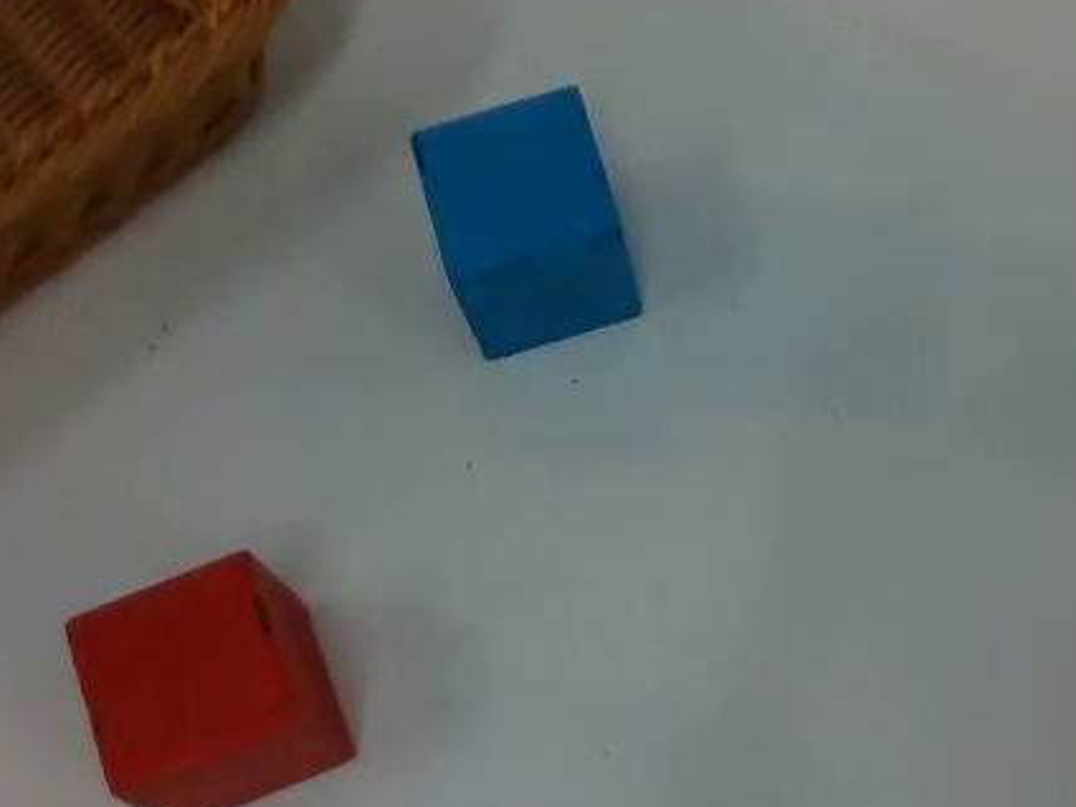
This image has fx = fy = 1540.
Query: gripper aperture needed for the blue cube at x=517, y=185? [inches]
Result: 1.9 in
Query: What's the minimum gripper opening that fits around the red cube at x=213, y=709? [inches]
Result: 2.5 in
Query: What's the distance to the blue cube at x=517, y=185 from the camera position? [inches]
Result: 16.5 in
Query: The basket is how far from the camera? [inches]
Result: 19.3 in
